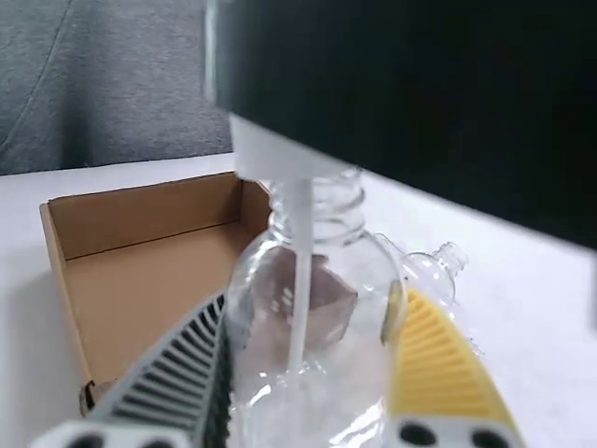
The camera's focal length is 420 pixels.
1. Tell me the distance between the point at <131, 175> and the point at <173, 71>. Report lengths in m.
Around 0.130m, point to point.
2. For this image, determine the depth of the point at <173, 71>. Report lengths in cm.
Its depth is about 48.1cm.
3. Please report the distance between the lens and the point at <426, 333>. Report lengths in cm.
Around 9.9cm.
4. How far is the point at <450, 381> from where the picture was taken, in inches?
Approximately 3.4in.
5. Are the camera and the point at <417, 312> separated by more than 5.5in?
No
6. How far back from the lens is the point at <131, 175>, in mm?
Around 498mm.
